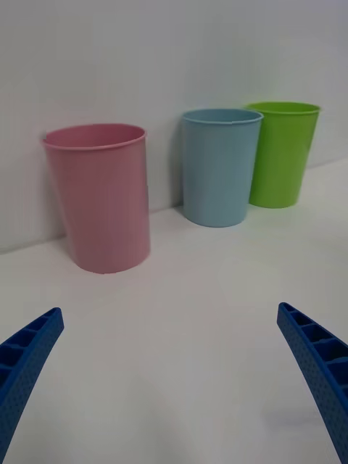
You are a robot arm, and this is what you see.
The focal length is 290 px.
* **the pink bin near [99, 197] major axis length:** 0.267 meters
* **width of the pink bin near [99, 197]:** 0.144 meters
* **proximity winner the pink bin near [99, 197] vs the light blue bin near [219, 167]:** the pink bin
